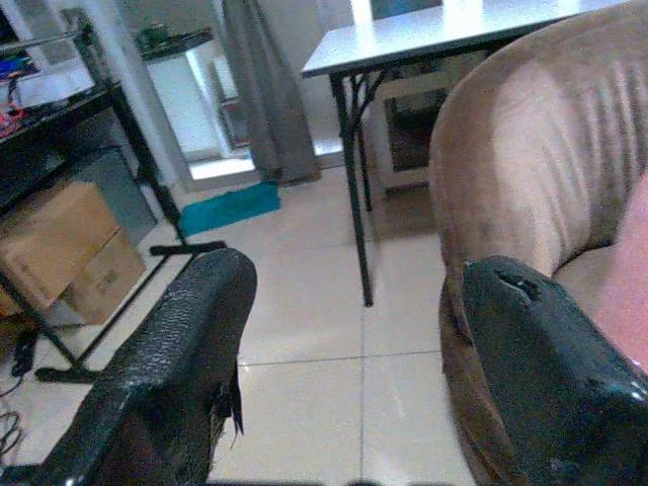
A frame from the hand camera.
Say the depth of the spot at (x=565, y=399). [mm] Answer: About 63 mm
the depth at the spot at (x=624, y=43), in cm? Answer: About 65.2 cm
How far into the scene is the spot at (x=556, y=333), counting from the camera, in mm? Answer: About 68 mm
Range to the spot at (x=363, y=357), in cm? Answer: About 108.9 cm
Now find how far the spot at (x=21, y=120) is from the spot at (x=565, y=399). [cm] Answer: About 155.8 cm
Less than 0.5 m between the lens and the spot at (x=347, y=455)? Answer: No
